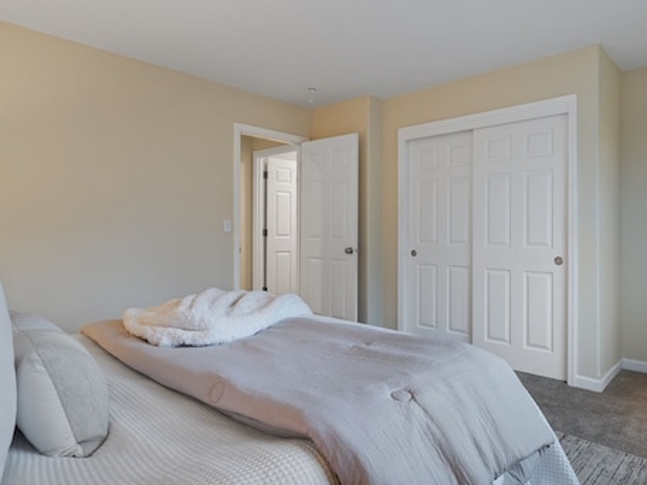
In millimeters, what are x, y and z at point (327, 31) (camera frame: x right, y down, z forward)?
(31, -1411, 2753)

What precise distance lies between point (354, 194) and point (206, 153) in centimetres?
139

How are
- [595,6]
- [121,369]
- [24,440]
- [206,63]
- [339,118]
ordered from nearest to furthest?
[24,440], [121,369], [595,6], [206,63], [339,118]

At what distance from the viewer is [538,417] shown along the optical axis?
4.47ft

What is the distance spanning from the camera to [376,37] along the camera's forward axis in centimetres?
281

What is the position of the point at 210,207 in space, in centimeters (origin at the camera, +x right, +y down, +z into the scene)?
(-97, -31, 378)

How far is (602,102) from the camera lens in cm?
284

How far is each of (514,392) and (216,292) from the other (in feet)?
4.49

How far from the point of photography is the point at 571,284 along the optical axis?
2923 mm

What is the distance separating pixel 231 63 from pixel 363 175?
5.14 ft

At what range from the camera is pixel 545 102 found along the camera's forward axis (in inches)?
118

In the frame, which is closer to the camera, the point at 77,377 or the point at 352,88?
the point at 77,377

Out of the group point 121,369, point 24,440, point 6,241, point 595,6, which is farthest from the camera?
point 6,241

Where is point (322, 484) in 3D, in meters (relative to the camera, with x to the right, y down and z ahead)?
(0.00, 0.51, 0.91)

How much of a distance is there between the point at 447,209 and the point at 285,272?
2542mm

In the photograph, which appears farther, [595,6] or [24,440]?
[595,6]

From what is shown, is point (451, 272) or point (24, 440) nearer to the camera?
point (24, 440)

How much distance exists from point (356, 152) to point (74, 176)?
2307mm

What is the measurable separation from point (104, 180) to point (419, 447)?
2998 millimetres

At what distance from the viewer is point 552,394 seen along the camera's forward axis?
279cm

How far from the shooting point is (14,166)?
112 inches

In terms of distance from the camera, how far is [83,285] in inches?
123

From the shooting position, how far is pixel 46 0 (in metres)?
2.50
